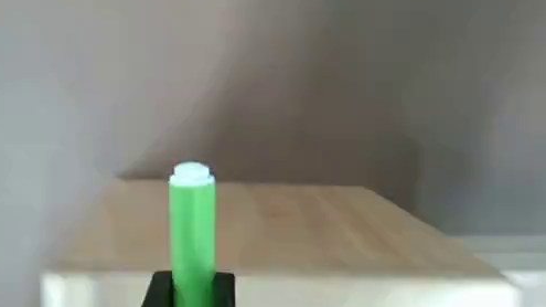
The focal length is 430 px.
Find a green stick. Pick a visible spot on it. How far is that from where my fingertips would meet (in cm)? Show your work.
Where the fingertips would meet: at (195, 295), depth ≈ 15.6 cm
Green stick: at (192, 189), depth ≈ 13.5 cm
Ahead = object depth - fingertip depth = 13.5 - 15.6 = -2.1 cm
Right of the fingertips ≈ 0.0 cm
Down from the fingertips ≈ -4.0 cm
Total distance = √(ahead² + right² + down²) = √((-2.1)² + 0.0² + (-4.0)²) = 4.5 cm
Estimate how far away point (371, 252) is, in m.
0.261
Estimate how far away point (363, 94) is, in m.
0.431
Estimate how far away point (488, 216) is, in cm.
46.5
